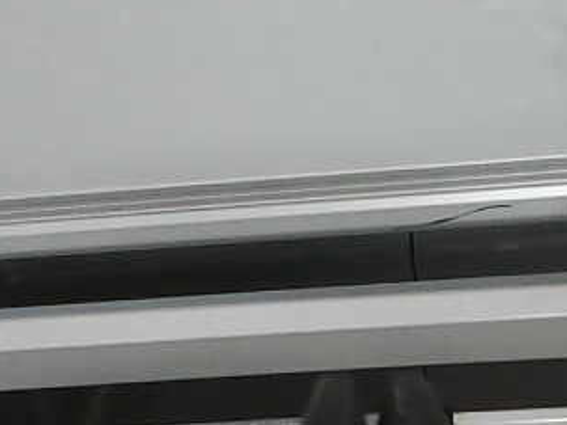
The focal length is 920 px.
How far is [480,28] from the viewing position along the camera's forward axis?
20.7 centimetres

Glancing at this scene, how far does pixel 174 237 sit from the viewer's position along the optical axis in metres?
0.245

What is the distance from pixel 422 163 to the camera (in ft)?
0.756

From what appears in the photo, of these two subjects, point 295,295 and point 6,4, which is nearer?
point 6,4

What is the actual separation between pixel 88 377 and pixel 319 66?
12.6 cm

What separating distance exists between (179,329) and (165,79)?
0.275 ft

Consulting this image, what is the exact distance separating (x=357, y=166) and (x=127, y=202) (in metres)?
0.060

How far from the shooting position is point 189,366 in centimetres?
27.9

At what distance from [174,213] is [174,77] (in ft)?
0.125

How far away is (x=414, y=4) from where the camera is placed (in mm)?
206

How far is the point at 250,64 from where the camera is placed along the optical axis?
0.715ft

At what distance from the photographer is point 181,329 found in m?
0.274

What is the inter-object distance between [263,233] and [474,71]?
0.071m

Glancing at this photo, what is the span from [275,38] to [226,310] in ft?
0.300

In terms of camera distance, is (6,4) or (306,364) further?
(306,364)

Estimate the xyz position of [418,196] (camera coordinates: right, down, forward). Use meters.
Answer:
(0.034, -0.004, 0.230)

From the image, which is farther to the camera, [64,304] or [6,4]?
[64,304]

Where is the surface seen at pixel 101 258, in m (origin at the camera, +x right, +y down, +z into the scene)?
(-0.051, 0.013, 0.266)

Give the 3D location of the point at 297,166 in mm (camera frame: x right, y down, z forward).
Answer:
(4, -12, 235)

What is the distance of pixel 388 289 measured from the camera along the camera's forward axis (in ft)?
0.850

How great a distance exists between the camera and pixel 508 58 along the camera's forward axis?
0.694 feet
